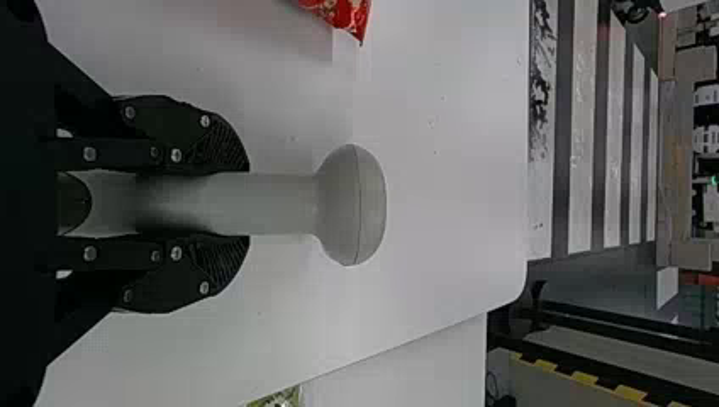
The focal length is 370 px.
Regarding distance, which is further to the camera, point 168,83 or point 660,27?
point 660,27

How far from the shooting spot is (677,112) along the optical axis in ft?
18.102

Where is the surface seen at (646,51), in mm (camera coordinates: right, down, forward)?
(3494, -1866, 4529)

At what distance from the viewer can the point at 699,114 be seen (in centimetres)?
678.6

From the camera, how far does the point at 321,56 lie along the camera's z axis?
27.3 cm

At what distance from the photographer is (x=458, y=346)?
0.479 meters

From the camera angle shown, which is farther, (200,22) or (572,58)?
(572,58)

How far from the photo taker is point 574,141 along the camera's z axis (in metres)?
2.812

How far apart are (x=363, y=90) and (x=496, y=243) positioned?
266 millimetres

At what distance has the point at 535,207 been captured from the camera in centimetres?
233.1

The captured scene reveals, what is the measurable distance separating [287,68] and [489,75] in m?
0.282

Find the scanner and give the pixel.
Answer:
[351, 204]

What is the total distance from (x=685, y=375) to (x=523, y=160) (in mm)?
2072

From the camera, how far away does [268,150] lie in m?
0.244

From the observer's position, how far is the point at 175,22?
0.666 feet

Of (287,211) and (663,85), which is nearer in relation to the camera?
(287,211)

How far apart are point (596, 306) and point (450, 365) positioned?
345.9 cm

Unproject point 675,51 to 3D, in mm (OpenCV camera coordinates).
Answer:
(4255, -2061, 5010)
